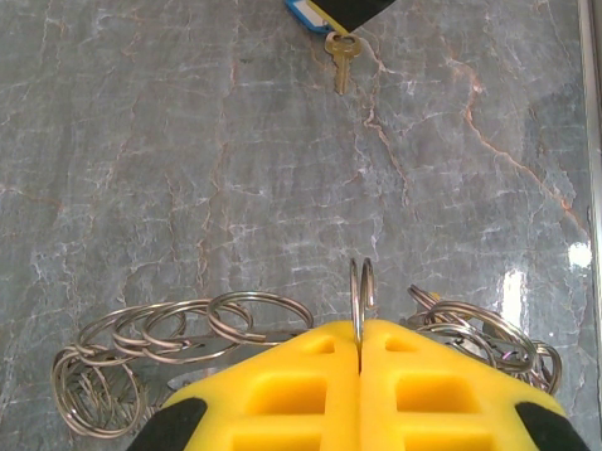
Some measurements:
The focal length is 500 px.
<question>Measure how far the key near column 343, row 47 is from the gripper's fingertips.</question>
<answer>Approximately 260 millimetres.</answer>
